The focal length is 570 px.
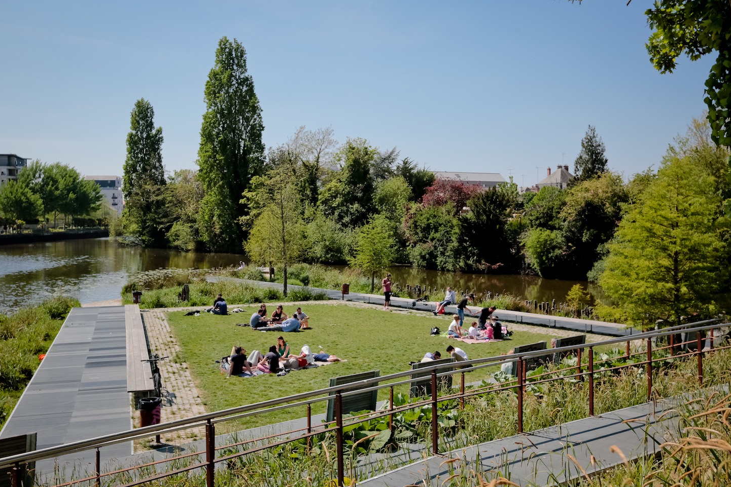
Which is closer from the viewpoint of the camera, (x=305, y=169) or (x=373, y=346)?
(x=373, y=346)

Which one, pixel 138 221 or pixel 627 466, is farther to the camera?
pixel 138 221

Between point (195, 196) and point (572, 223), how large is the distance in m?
45.6

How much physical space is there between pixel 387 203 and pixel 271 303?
3326 centimetres

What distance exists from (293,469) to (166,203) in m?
69.0

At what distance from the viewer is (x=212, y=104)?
5837cm

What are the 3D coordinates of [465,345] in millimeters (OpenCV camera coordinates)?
(3084, 3161, 17629)

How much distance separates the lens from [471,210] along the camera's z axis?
48139mm

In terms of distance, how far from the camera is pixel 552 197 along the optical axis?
48980 mm

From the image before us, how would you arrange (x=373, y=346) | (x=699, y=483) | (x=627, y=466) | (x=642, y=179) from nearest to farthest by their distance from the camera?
1. (x=627, y=466)
2. (x=699, y=483)
3. (x=373, y=346)
4. (x=642, y=179)

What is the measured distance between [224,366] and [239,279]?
64.1 ft

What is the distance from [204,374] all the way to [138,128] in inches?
2617

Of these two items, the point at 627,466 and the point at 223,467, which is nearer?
the point at 627,466

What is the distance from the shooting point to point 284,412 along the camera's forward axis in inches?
442

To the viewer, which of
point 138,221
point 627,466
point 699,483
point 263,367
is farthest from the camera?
point 138,221

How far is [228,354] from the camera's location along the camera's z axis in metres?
16.3

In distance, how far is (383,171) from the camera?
2560 inches

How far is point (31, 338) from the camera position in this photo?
18371 millimetres

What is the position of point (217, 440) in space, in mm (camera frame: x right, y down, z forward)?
(-2298, 3061, 8884)

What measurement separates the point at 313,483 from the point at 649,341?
4740mm

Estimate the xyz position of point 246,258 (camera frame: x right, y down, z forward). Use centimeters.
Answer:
(-1190, 146, 5706)

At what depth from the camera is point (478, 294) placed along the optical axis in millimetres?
34770

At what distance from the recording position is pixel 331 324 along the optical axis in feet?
68.8
